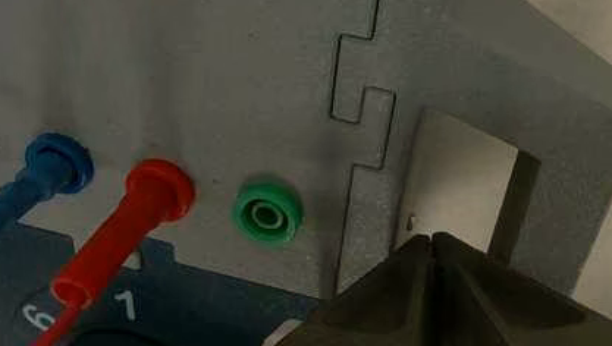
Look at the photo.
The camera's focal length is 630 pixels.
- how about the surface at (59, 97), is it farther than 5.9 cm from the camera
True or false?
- true
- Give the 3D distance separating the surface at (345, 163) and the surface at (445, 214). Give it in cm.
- About 12.2 cm, straight-line.
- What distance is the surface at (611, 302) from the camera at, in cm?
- That's 22.8 cm.
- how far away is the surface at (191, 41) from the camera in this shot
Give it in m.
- 0.118 m or so.
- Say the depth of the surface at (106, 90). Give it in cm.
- Depth: 12.9 cm.
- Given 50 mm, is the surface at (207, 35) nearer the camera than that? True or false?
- false
